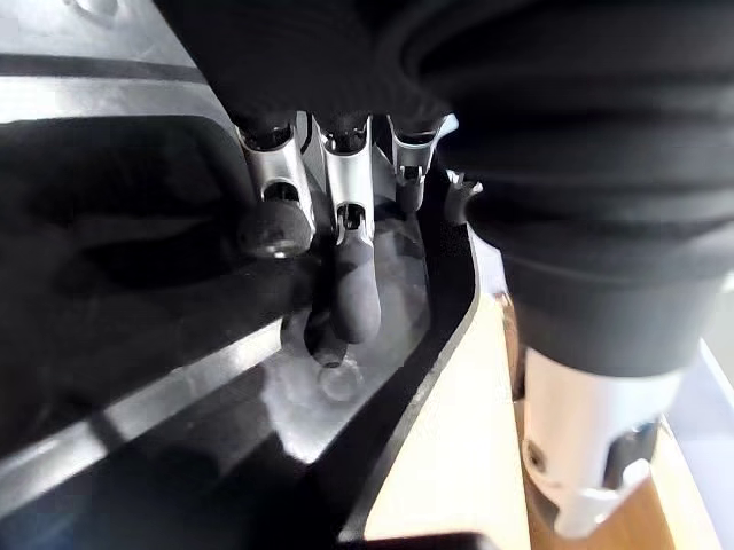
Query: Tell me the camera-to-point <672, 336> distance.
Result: 2.2 inches.
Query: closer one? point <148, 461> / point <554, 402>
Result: Point <554, 402>.
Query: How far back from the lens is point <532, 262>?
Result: 2.4 inches.
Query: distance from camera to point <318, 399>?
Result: 5.6 inches.
